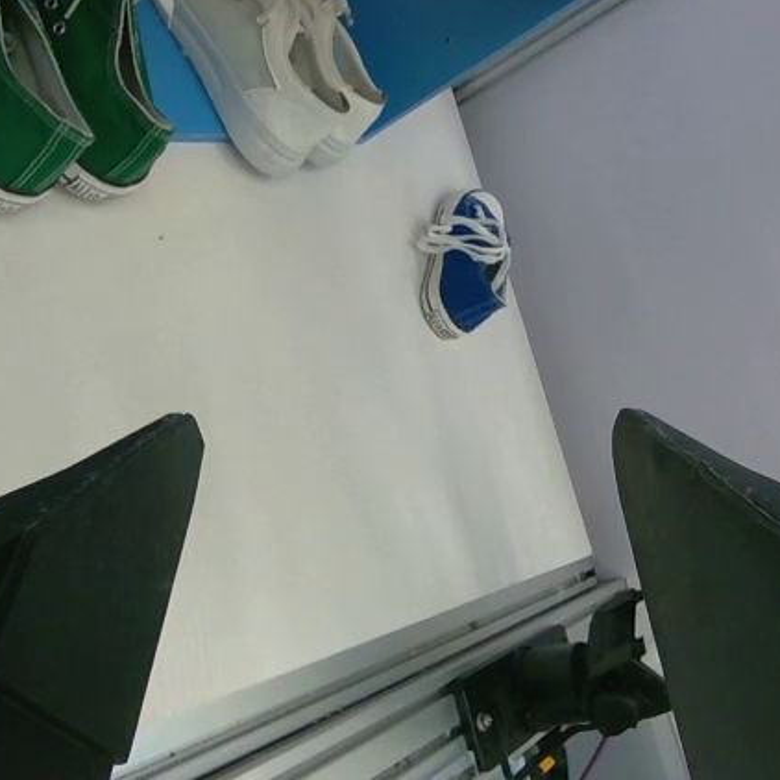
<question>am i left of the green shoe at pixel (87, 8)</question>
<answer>no</answer>
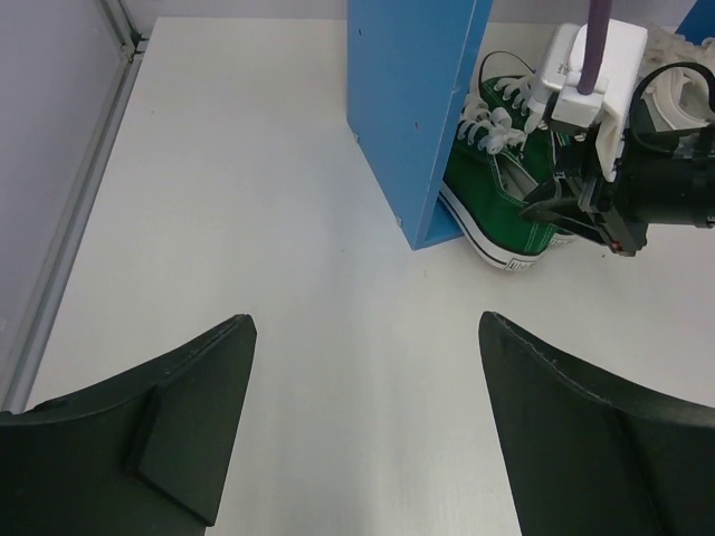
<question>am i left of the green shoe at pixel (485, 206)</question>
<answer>yes</answer>
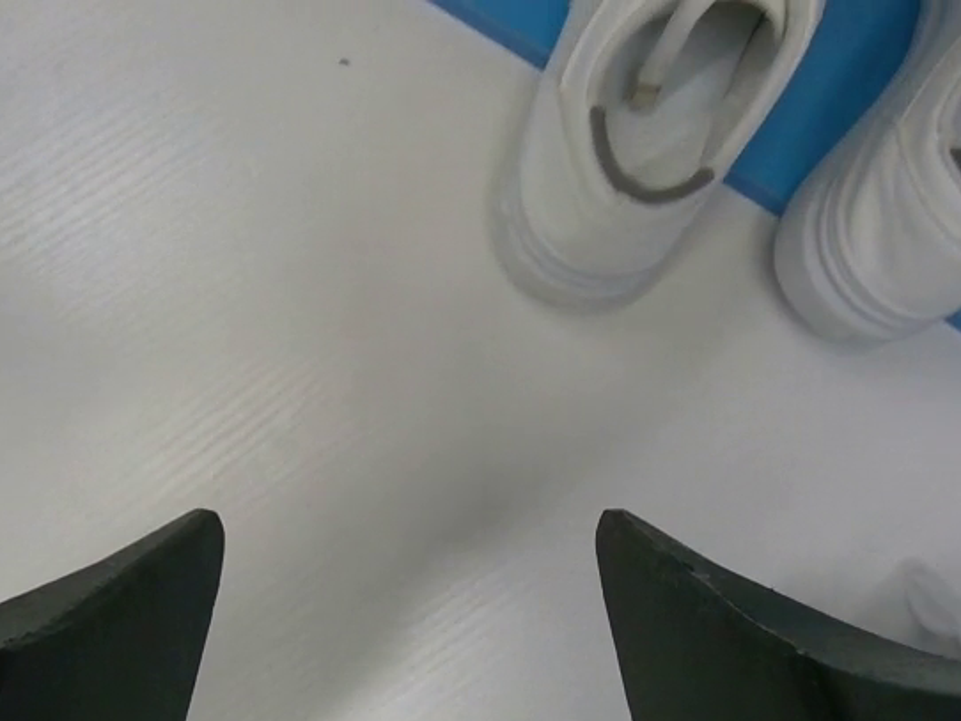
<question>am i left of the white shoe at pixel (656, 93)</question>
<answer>yes</answer>
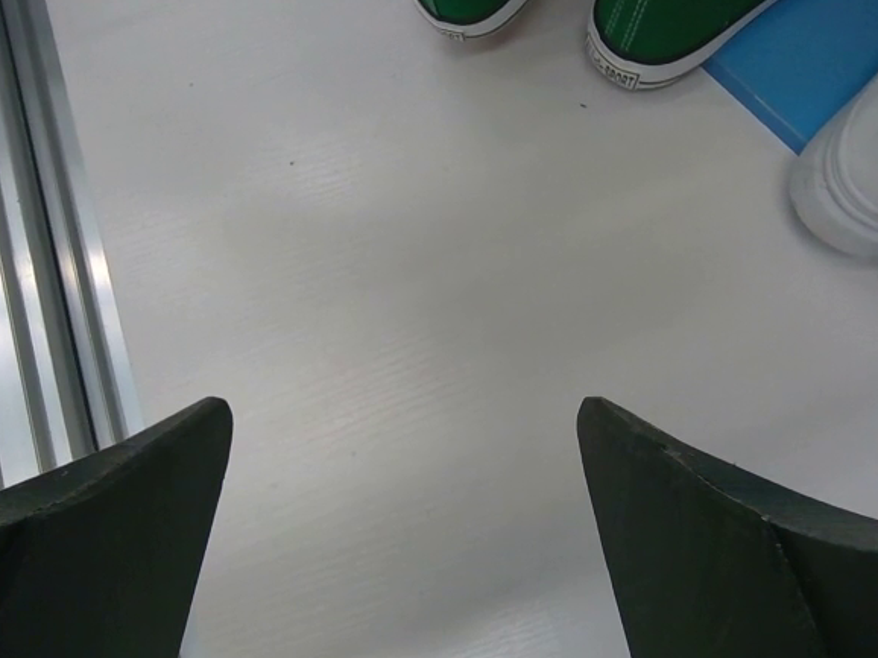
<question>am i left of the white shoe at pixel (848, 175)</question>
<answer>yes</answer>
